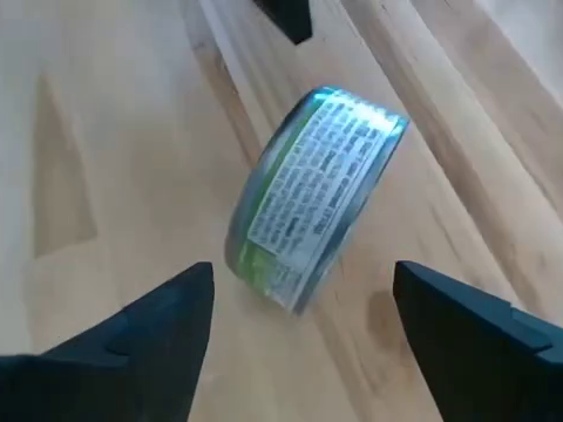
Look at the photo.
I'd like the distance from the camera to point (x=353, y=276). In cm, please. about 18.6 centimetres
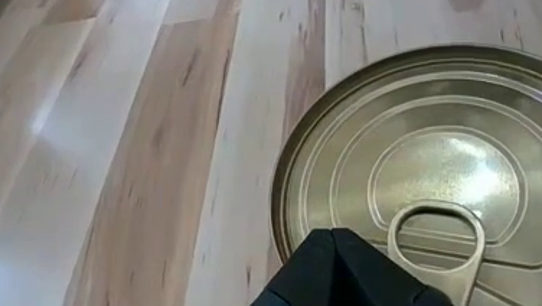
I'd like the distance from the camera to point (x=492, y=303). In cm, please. about 10.7 centimetres
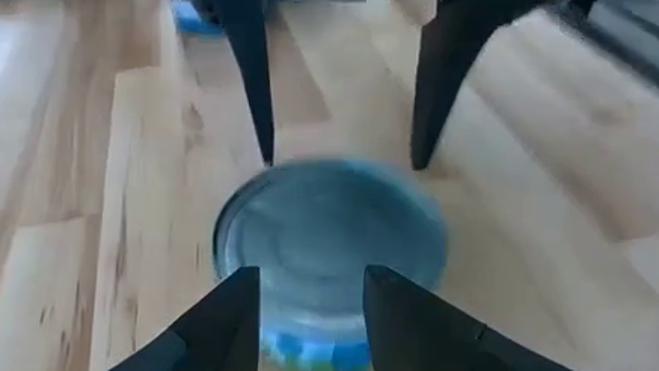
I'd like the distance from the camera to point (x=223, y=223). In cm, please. about 18.8 centimetres
